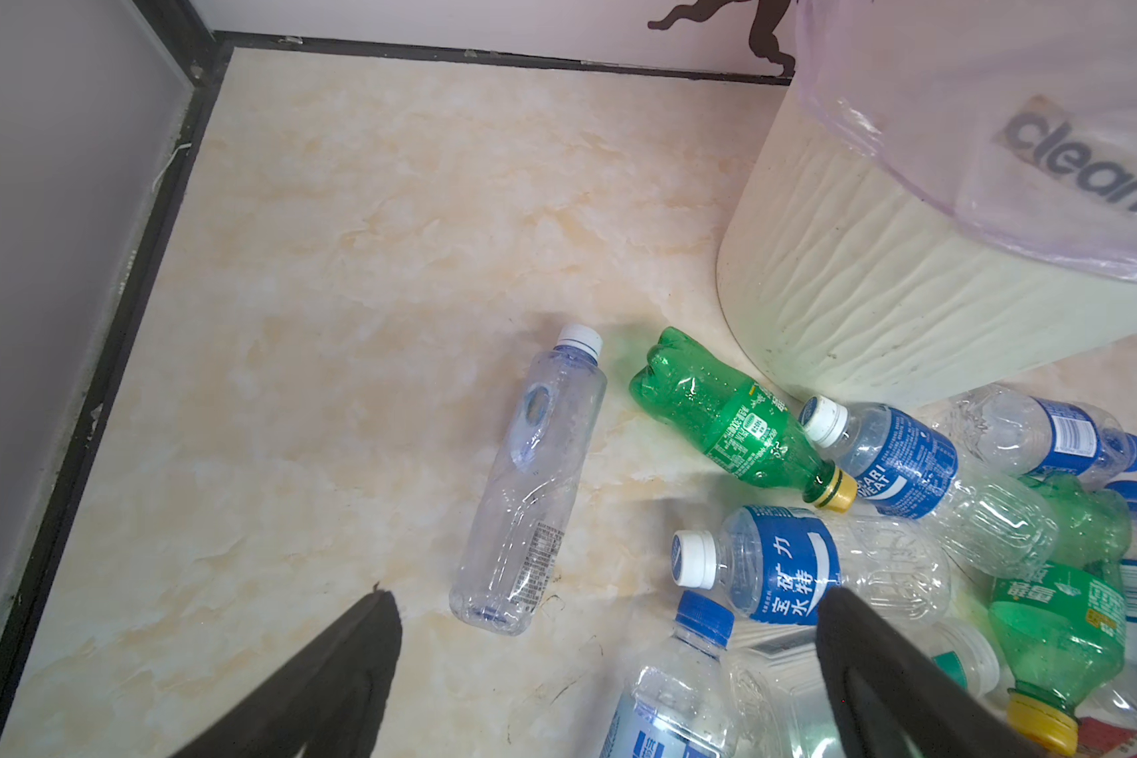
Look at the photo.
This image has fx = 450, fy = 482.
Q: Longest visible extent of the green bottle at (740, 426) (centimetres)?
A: 16.0 cm
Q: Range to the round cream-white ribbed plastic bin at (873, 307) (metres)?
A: 0.245 m
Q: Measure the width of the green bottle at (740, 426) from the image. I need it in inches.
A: 2.2 in
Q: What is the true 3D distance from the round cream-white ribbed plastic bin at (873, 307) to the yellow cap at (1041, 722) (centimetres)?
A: 25.4 cm
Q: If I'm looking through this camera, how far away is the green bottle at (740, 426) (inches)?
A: 11.2 in
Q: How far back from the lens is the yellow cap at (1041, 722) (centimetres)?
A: 26.4 cm
